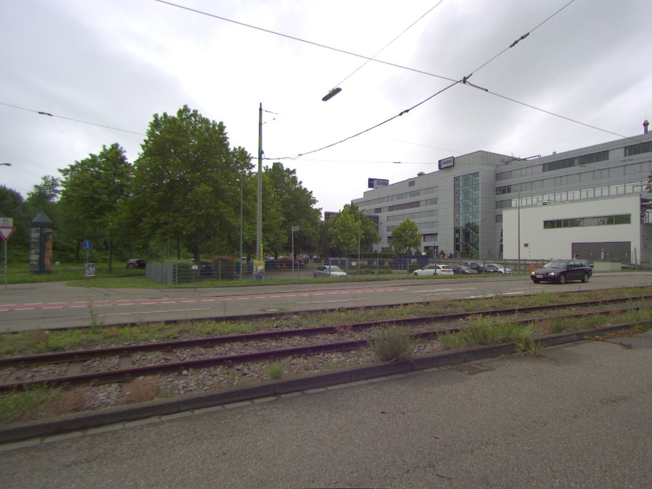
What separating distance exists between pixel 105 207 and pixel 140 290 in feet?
86.8

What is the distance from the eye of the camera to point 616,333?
769 cm

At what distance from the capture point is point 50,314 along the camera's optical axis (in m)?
11.1

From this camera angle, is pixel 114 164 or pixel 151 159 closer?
pixel 151 159

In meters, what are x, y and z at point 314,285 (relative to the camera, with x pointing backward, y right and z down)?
(-21.50, -0.61, 2.09)

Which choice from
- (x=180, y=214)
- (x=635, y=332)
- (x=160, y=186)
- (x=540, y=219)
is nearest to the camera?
(x=635, y=332)

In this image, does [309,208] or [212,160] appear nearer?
[212,160]

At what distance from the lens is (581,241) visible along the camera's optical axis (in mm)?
63369

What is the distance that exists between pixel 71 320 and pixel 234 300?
17.6 feet

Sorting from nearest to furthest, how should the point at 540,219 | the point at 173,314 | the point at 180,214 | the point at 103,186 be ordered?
the point at 173,314
the point at 180,214
the point at 103,186
the point at 540,219

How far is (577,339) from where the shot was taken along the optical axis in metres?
7.20

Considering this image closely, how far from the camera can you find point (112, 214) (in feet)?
126

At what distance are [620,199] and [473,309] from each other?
6157 cm

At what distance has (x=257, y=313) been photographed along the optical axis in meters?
10.2

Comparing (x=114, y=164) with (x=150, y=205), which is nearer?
(x=150, y=205)

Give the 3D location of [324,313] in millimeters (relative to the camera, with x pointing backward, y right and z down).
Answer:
(-10209, -17, 1698)

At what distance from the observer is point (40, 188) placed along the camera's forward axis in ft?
249

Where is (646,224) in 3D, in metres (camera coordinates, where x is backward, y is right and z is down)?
(-57.60, 47.80, -2.91)

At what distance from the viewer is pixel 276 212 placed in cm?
5580

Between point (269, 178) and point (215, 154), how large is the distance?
96.3ft

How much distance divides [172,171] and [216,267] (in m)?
15.5

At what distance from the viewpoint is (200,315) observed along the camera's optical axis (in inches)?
373

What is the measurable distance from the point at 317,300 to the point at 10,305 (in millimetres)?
9789
